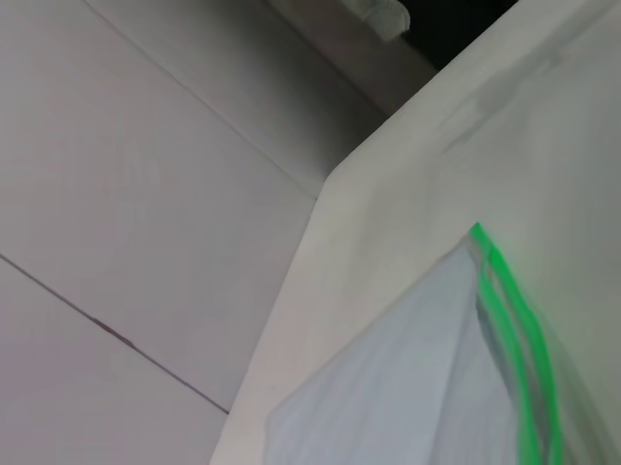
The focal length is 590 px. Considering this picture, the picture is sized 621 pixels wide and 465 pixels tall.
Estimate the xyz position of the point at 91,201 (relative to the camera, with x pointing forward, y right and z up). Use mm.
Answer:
(618, -221, 35)

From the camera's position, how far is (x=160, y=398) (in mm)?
570

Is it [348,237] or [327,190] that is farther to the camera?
[327,190]

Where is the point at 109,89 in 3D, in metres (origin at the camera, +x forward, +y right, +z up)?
(0.705, -0.230, 0.173)

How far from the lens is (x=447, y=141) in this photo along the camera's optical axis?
22.63 inches

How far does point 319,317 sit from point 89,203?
0.266m

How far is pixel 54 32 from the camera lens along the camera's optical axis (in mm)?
692

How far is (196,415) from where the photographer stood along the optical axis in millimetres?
586

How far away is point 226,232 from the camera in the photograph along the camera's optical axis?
0.720 meters

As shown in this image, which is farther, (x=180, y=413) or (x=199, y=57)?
(x=199, y=57)

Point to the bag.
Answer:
[407,387]

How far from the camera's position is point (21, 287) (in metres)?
0.531

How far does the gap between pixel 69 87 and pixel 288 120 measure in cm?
34.0

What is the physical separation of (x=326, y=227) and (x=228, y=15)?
417mm

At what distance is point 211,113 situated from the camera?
802 millimetres

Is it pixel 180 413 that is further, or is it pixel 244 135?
pixel 244 135

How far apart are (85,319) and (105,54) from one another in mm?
345

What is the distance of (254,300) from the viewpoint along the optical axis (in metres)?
0.696
